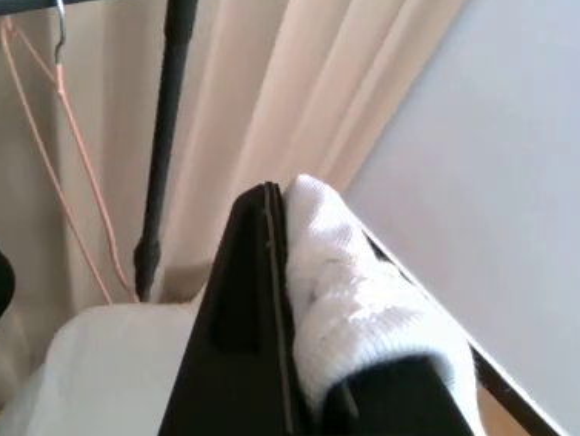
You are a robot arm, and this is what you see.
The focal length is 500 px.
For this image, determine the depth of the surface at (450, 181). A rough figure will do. 145 cm.
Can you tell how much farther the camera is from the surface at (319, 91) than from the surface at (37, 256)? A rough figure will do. 24 cm.
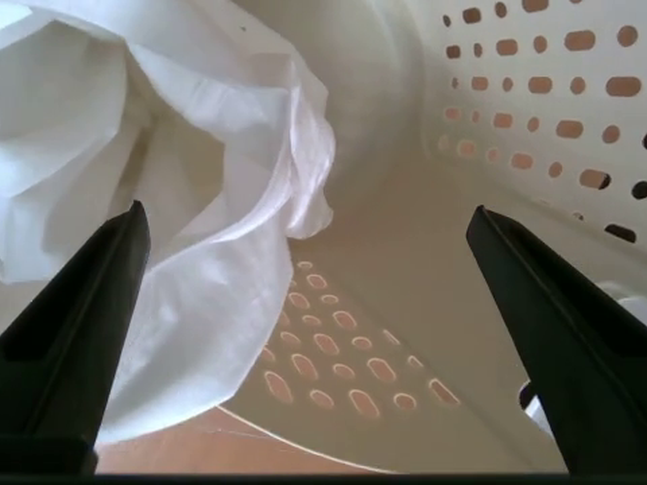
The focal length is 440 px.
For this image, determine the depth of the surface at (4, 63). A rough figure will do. 13 cm.
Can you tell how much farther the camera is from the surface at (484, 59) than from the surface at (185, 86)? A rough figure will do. 30 cm.
